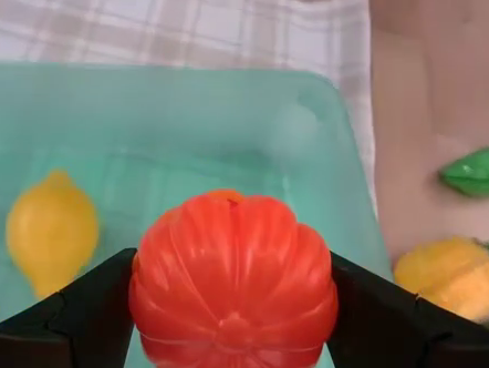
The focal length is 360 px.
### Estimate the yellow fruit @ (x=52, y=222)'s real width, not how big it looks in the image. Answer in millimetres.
About 44 millimetres, judging by the image.

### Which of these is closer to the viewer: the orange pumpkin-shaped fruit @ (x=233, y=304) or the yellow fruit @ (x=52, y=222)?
The orange pumpkin-shaped fruit is closest.

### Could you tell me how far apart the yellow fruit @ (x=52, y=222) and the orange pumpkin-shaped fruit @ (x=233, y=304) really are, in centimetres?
11.6 centimetres or so.

